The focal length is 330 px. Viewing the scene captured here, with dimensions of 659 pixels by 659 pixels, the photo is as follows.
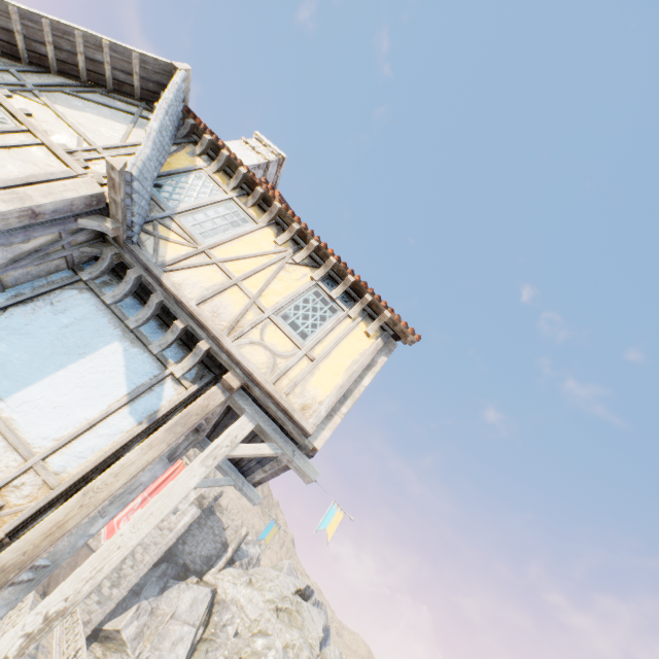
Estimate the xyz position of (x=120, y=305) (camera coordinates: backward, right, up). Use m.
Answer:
(-5.08, -3.22, 0.37)

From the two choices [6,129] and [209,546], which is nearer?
[6,129]

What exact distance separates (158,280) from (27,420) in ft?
7.61

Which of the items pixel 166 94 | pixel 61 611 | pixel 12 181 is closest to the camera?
pixel 61 611

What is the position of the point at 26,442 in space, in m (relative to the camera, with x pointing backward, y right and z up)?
(-3.76, -3.46, -1.29)

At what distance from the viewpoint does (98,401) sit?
4.30 meters

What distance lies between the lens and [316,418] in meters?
4.97

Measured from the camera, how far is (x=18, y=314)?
437cm

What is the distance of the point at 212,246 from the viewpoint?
573 centimetres

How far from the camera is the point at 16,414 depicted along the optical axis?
385cm

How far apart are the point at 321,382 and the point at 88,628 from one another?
36858 millimetres

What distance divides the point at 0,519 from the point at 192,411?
2.06m

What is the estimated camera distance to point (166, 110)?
5531 mm

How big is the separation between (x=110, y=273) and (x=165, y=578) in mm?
39067

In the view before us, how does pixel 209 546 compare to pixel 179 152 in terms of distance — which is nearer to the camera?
pixel 179 152

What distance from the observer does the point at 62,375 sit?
4254mm

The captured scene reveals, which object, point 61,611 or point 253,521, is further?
point 253,521

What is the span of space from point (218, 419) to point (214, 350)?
200 cm

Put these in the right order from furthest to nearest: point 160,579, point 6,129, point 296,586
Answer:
point 296,586 → point 160,579 → point 6,129

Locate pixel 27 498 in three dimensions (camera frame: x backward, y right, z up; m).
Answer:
(-3.53, -3.24, -1.82)

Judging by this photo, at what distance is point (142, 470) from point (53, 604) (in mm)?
1322

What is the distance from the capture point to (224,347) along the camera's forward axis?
4.86m

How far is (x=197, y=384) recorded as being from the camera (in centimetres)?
498
